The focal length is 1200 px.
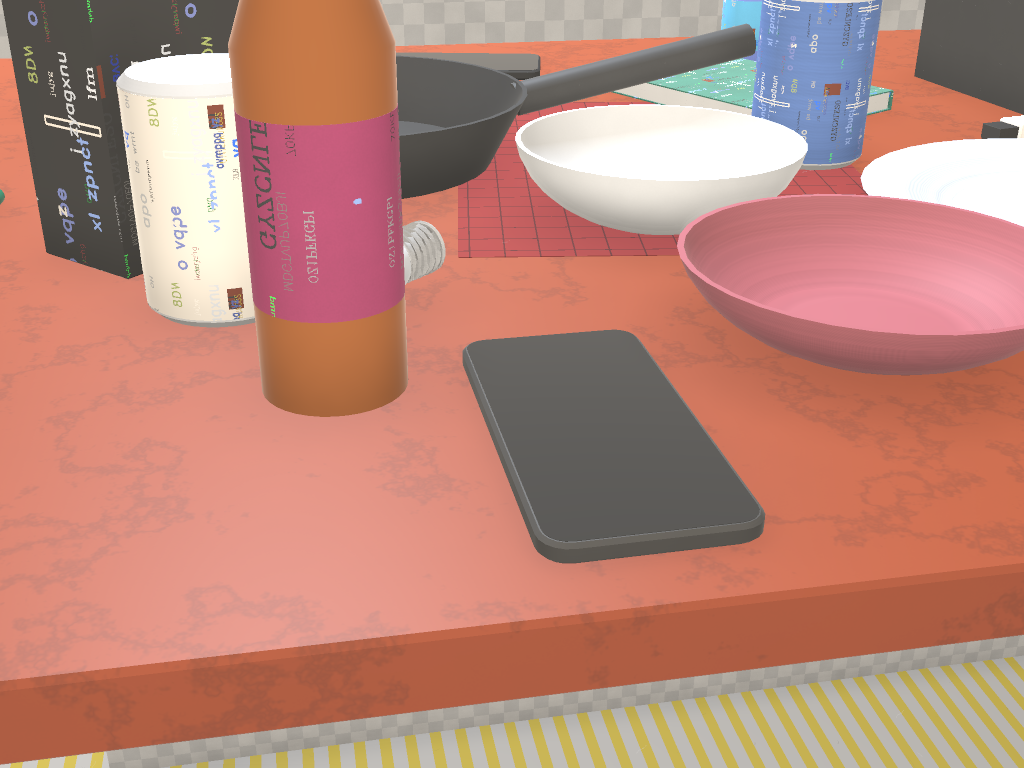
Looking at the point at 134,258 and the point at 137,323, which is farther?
the point at 134,258

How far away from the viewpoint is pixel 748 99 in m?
0.888

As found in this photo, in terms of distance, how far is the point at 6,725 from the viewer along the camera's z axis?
334 mm

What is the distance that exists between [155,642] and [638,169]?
1.571ft

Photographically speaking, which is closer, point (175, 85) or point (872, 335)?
point (872, 335)

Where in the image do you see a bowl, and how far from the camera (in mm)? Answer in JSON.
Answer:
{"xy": [864, 280], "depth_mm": 585}

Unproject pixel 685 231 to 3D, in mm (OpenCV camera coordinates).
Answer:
(80, -70, 551)

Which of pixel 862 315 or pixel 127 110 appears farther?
pixel 862 315

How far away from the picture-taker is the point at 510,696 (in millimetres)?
364

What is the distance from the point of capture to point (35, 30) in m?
0.569

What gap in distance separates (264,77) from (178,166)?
4.41 inches

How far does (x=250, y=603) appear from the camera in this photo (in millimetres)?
362

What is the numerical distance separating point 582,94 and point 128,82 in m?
0.373

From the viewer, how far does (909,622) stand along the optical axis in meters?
0.382

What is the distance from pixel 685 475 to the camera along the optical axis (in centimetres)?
41.4

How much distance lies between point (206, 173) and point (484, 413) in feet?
0.538

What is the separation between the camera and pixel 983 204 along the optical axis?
2.298ft

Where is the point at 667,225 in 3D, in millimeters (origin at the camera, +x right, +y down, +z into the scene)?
(82, -83, 631)

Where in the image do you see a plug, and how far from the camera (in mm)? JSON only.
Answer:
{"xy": [1004, 128], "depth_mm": 812}
